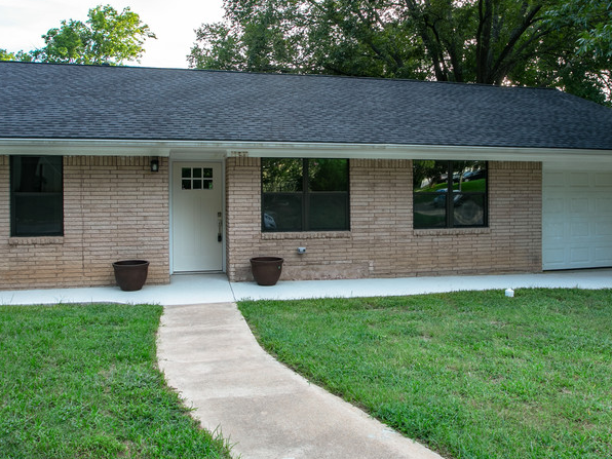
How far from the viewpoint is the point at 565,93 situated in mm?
14435

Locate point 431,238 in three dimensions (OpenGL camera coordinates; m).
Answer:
(2.53, -0.17, -10.58)

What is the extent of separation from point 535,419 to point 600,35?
754 cm

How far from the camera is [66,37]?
3093 centimetres

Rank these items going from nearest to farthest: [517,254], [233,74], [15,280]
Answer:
[15,280] < [517,254] < [233,74]

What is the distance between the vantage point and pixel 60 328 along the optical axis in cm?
639

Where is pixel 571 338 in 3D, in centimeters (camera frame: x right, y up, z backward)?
(298, -121, -589)

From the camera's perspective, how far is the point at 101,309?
7.48 m

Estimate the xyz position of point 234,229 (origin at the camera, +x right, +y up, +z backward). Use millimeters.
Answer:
(-1286, 18, -9915)

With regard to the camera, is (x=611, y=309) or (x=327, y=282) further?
(x=327, y=282)

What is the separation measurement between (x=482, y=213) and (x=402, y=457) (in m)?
8.35

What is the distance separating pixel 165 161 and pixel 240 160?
1.32 metres

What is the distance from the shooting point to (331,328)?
652 centimetres

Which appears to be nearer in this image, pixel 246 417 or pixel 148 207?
pixel 246 417

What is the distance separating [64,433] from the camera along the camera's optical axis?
3620 millimetres

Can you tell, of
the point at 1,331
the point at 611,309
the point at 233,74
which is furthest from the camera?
the point at 233,74

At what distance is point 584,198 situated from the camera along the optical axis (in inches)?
449

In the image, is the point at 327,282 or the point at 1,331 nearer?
the point at 1,331

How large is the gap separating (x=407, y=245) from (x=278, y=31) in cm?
1352

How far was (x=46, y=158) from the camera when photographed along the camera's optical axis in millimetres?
9314

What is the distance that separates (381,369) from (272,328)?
76.1 inches

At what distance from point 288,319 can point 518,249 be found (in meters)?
6.18

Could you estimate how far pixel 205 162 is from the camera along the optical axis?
1083 centimetres
